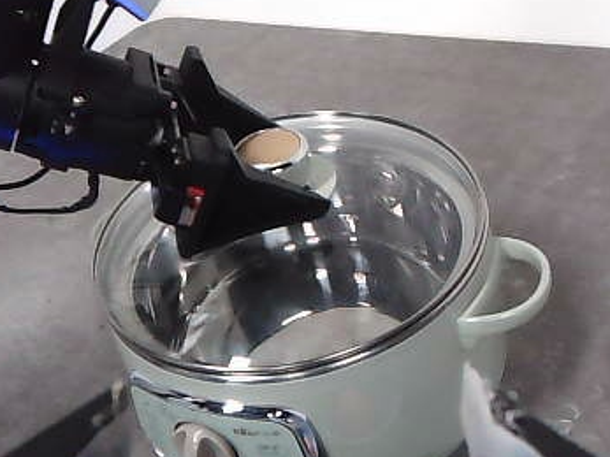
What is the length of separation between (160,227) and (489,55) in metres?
0.482

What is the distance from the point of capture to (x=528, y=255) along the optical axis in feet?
1.399

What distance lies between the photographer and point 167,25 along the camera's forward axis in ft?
3.613

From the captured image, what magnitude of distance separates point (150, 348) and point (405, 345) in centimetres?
13.3

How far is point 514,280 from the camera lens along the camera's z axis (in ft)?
1.482

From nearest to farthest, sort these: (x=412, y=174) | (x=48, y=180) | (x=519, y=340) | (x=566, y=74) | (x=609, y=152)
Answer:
(x=412, y=174)
(x=519, y=340)
(x=609, y=152)
(x=566, y=74)
(x=48, y=180)

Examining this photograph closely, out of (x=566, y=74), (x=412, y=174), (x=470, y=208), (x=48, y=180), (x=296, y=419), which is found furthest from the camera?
(x=48, y=180)

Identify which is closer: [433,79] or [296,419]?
[296,419]

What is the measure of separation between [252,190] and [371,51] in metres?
0.547

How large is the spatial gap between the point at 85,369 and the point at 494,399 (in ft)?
1.742

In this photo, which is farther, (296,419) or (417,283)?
(417,283)

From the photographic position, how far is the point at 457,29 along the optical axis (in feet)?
2.929

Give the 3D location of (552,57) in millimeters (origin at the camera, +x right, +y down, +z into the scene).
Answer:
(254, -176, 823)

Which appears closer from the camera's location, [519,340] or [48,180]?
[519,340]

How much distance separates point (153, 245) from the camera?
20.01 inches

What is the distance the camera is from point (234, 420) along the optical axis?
39.2 cm

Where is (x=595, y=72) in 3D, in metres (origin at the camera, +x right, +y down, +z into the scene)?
(0.282, -0.151, 0.780)

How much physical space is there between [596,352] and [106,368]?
1.166 ft

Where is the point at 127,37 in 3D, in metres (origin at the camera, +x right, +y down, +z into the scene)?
(-0.243, -0.261, 1.095)

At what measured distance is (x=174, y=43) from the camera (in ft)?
3.454

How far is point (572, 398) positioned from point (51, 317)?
418 millimetres

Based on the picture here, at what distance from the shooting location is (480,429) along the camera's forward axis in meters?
0.121

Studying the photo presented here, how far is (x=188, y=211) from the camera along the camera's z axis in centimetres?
40.6
